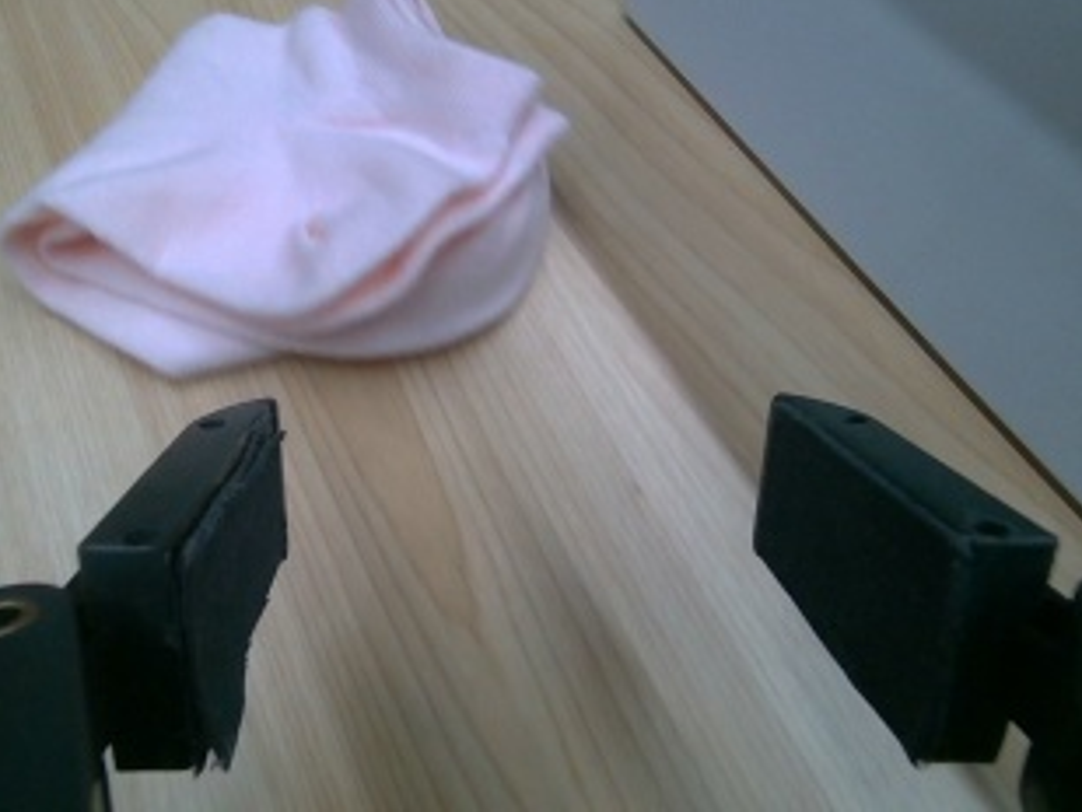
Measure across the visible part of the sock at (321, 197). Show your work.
Actual size ≈ 8.8 cm
Endpoints: (153, 366), (470, 49)
Size in pixels = √((470 − 153)² + (366 − 49)²) = 448 px
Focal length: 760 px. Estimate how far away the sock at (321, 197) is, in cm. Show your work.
Distance = focal length × actual size ÷ size in pixels = 760 × 8.8 ÷ 448 = 14.9 cm
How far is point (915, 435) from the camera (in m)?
0.149
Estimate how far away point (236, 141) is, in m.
0.144
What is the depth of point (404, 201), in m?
0.138
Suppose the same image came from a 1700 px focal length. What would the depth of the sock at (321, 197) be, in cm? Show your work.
Distance = focal length × actual size ÷ size in pixels = 1700 × 8.8 ÷ 448 = 33.4 cm
